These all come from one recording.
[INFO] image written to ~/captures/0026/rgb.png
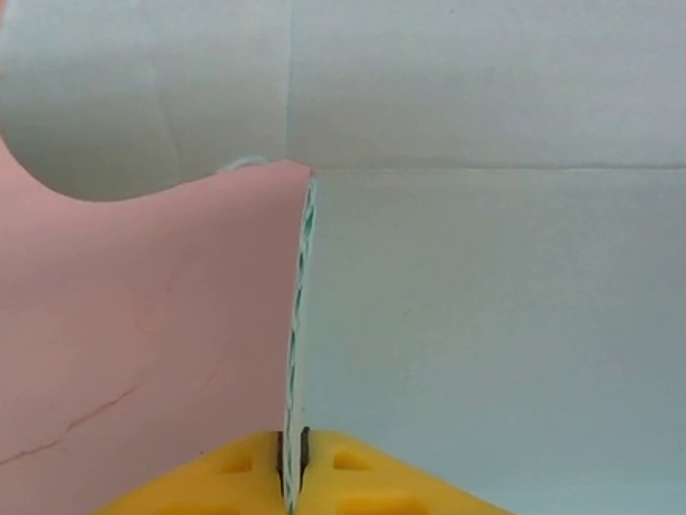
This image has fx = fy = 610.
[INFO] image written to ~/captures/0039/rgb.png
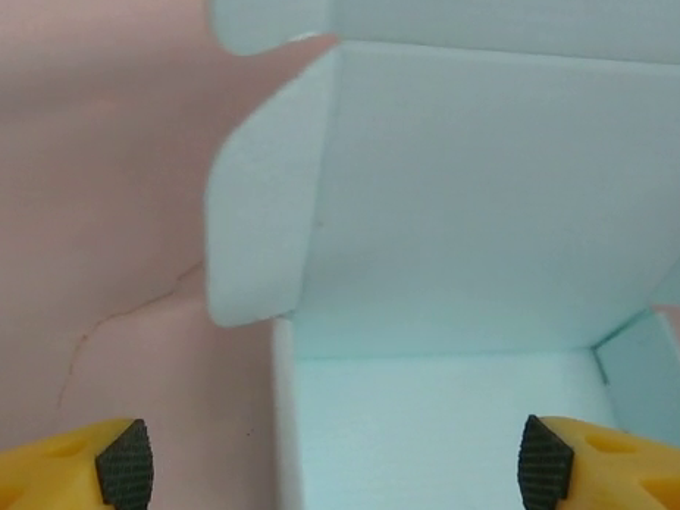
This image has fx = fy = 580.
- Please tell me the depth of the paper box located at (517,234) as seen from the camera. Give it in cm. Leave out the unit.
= 19.2
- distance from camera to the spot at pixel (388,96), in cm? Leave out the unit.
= 14.4
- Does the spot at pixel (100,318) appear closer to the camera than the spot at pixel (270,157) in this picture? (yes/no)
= no
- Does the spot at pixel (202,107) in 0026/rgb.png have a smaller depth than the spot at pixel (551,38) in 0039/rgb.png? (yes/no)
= yes
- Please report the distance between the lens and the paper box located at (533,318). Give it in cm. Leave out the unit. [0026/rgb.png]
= 10.1
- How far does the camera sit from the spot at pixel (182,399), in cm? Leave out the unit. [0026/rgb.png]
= 21.2
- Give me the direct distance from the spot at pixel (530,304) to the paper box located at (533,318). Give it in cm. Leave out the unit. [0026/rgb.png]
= 0.4
